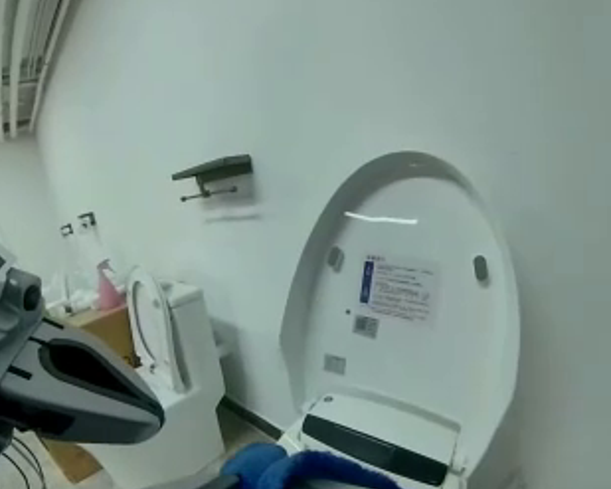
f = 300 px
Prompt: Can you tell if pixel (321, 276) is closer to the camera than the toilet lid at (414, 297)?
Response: no

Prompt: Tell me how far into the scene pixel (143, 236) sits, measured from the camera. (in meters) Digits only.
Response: 1.475

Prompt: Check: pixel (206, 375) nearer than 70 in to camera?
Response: yes

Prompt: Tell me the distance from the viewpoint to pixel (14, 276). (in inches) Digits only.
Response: 5.6

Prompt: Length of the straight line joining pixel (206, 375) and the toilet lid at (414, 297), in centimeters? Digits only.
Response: 75.7

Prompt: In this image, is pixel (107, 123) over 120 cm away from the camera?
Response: yes

